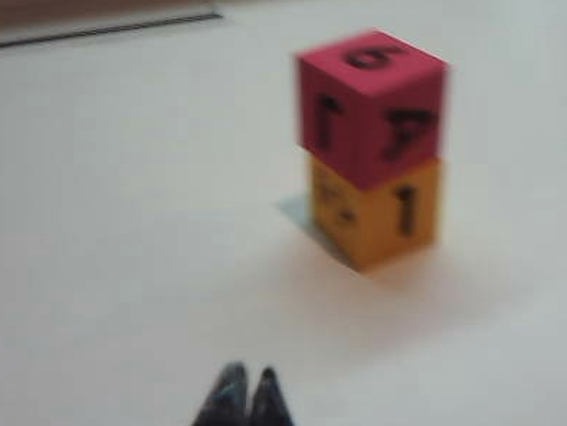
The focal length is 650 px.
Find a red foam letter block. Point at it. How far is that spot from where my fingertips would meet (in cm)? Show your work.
Where the fingertips would meet: at (252, 393), depth ≈ 9.5 cm
Red foam letter block: at (369, 97), depth ≈ 27.3 cm
Forward = object depth − fingertip depth = 27.3 − 9.5 = 17.8 cm
Right of the fingertips ≈ 3.2 cm
Down from the fingertips ≈ -5.2 cm
Distance = √(forward² + right² + down²) = √(17.8² + 3.2² + (-5.2)²) = 18.8 cm
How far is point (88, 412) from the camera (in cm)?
26.0
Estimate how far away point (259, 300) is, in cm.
31.0
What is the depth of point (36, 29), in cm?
58.5
